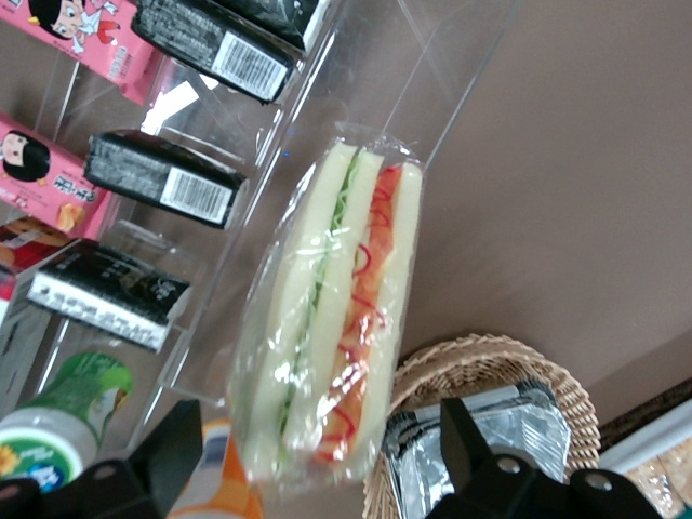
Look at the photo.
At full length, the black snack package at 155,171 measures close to 7.3 cm.
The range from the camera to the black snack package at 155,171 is 21.1 cm.
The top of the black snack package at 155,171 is 14.6 cm above the table.
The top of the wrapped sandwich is 25.8 cm above the table.
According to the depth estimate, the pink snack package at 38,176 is 27.6 cm from the camera.
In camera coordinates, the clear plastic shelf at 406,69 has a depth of 34.0 cm.
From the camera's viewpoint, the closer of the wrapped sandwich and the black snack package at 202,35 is the wrapped sandwich.
